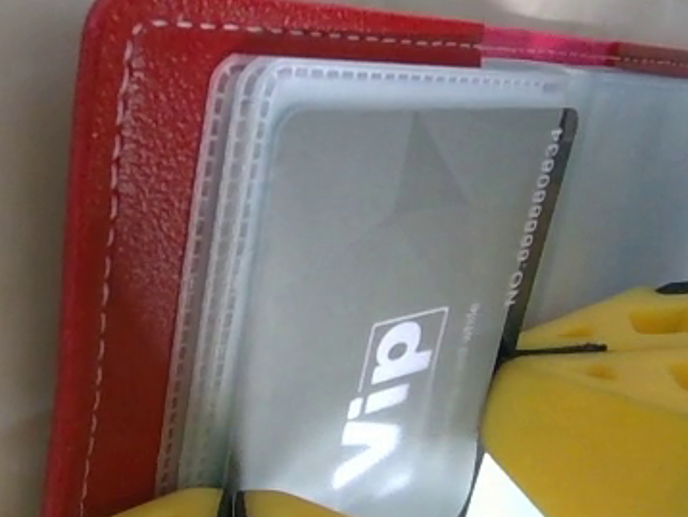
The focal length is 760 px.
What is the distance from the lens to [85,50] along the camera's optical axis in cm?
6.1

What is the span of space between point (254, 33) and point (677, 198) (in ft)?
0.353

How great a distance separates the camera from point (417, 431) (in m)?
0.114

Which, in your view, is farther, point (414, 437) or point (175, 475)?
point (414, 437)

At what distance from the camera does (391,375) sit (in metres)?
0.105

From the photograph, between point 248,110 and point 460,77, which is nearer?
point 248,110

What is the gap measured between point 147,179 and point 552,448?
76mm

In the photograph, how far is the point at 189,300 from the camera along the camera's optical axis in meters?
0.077

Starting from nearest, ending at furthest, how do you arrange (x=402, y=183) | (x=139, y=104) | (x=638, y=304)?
(x=139, y=104) < (x=402, y=183) < (x=638, y=304)

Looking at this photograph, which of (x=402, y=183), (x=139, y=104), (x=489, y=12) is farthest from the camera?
(x=489, y=12)

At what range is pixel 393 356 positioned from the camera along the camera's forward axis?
10.3cm

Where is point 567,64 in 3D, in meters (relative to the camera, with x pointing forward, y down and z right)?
(0.121, -0.030, 0.034)

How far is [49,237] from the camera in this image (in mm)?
74

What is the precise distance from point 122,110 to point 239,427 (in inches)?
1.58

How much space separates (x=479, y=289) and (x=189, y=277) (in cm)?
5.0

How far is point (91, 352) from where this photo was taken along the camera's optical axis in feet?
0.234

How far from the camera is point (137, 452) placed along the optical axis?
0.263 feet

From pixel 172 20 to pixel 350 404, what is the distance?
2.19 inches

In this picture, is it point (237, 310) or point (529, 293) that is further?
point (529, 293)

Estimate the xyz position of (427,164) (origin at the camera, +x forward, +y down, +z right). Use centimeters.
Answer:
(9.4, -1.1, 1.0)

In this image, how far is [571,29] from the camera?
0.429 ft

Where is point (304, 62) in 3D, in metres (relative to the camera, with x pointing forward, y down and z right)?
(0.075, -0.020, -0.004)
